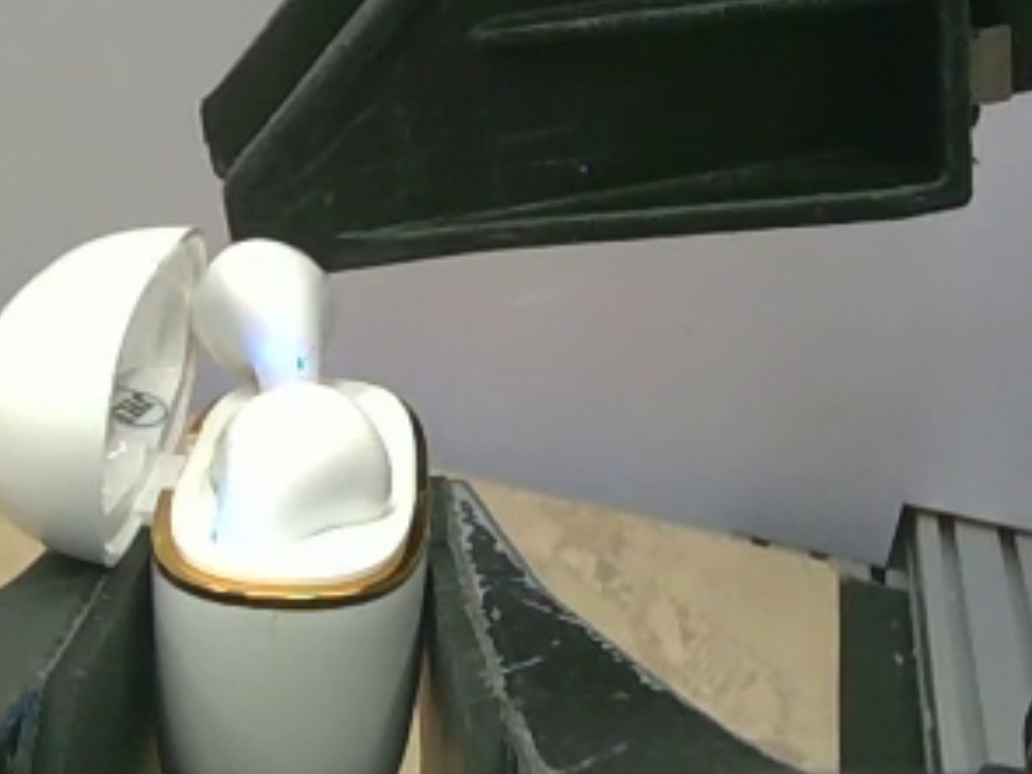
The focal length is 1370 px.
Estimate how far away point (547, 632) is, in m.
0.098
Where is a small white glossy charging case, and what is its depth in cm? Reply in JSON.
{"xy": [288, 642], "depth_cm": 10.1}
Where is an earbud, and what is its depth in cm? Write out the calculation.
Position in the image: (264, 299)
Opposite edges: (198, 298), (328, 328)
Size in the image = sqrt((328 - 198)^2 + (328 - 298)^2) = 133 px
True size ≈ 1.4 cm
Depth = focal length * true size / size in the image = 1370 * 1.4 / 133 = 14.4 cm
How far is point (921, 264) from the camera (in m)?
0.651
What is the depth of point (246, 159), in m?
0.153
